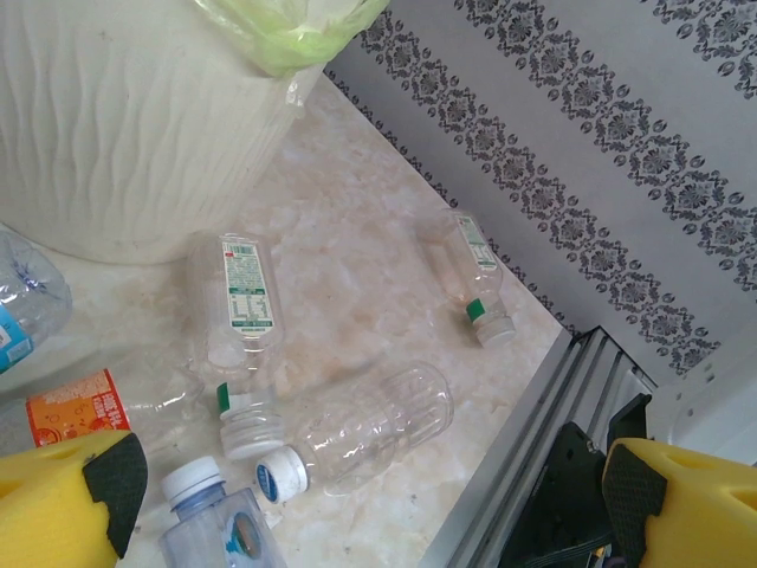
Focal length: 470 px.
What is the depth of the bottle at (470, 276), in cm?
55.6
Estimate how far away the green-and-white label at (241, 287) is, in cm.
34.3
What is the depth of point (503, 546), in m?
0.391
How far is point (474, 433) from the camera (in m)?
0.445
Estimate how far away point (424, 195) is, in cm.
63.9
